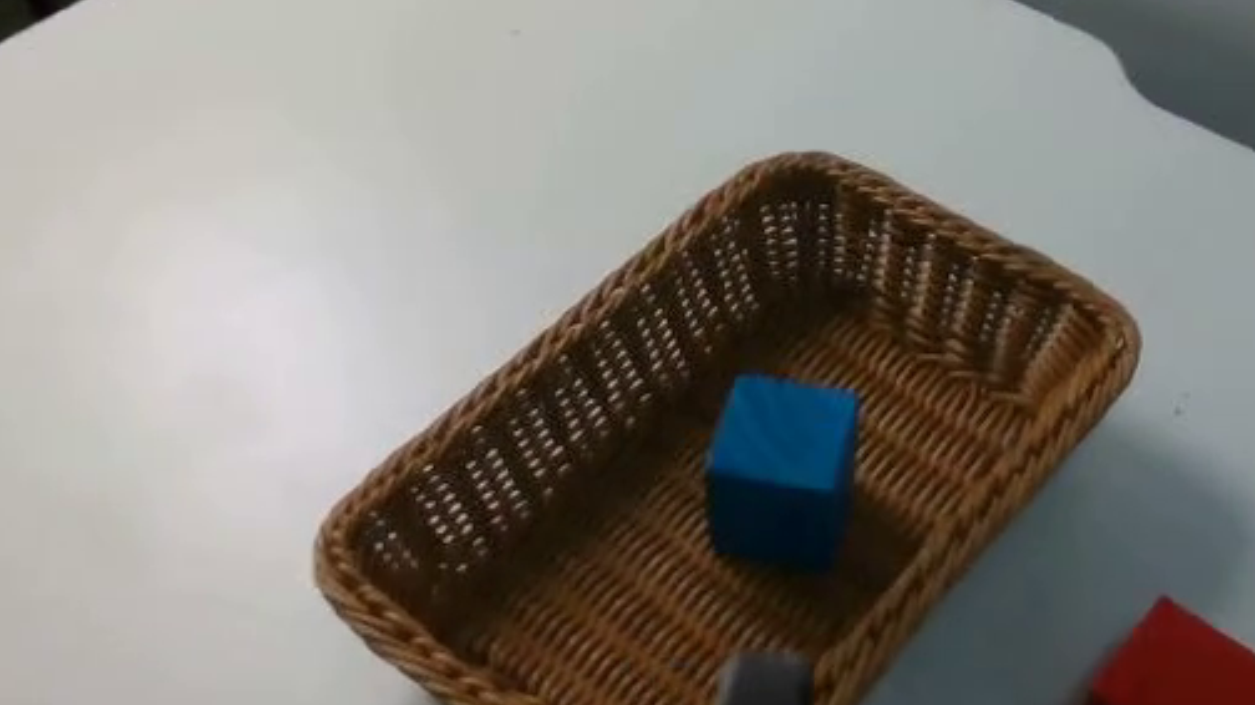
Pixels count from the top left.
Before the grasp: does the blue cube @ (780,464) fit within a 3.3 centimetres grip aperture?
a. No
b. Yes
a. No

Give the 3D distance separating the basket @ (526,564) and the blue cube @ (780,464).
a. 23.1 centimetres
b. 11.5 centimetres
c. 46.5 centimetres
b. 11.5 centimetres

